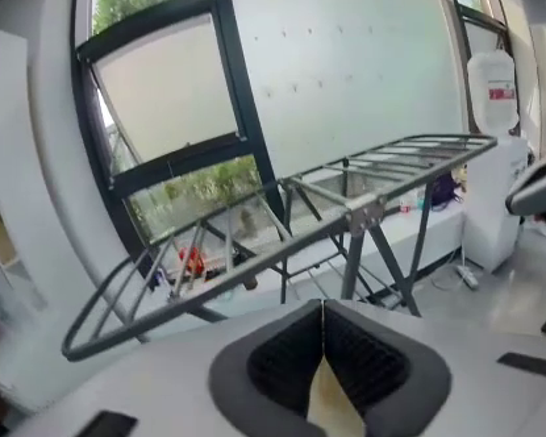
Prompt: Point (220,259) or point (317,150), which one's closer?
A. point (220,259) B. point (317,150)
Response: B

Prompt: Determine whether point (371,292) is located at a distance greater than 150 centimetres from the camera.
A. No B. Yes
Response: A

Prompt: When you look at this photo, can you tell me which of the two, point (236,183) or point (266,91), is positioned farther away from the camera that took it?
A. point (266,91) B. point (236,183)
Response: B

